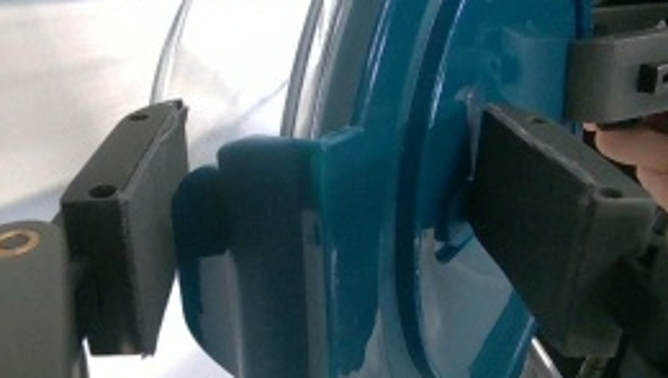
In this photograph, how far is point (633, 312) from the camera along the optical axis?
75mm

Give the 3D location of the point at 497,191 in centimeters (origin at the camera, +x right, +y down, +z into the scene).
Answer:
(2.9, 0.0, 10.4)

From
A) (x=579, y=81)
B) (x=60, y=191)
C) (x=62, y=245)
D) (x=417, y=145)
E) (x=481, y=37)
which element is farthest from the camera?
(x=60, y=191)

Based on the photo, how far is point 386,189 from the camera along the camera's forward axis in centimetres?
9.4

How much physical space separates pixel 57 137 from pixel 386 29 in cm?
27.1

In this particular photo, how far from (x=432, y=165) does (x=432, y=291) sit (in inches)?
1.08

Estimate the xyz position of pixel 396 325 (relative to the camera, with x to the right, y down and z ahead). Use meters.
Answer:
(0.011, 0.025, 0.106)

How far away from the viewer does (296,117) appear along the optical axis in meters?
0.091

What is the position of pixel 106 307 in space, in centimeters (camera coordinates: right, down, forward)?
(-3.2, 1.6, 7.6)

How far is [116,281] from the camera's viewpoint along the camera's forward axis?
7.5cm

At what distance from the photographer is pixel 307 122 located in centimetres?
9.0

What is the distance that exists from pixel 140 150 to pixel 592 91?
156mm

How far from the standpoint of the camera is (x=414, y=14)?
9.2cm

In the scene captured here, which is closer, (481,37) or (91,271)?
(91,271)

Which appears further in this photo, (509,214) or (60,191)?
(60,191)

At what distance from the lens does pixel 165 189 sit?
3.60 inches

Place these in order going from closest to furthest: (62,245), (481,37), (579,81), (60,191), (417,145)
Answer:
(62,245), (417,145), (481,37), (579,81), (60,191)

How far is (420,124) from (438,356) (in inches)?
2.13

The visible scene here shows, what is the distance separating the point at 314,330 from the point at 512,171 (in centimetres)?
4.3

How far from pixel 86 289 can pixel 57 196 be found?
10.17 inches

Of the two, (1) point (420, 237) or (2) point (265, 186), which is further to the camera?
(1) point (420, 237)

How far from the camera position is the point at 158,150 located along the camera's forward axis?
0.088m

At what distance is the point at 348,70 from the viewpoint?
0.087 meters
